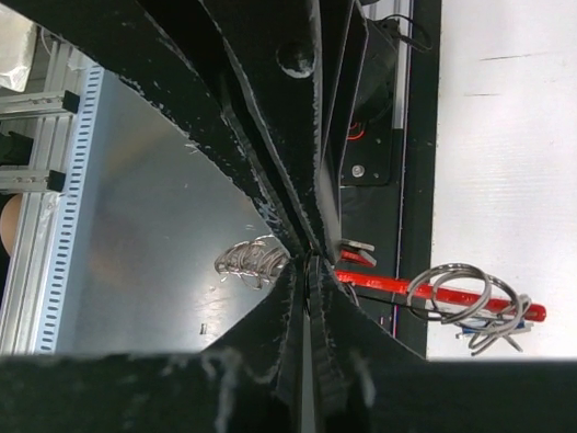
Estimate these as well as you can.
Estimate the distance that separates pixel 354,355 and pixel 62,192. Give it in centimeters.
~73.2 cm
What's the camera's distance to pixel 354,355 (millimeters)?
~76 mm
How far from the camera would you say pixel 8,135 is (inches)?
~31.3 in
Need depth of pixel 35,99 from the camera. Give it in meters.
~0.751 m
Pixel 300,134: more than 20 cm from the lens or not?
nope
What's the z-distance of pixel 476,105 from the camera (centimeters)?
~49.0 cm
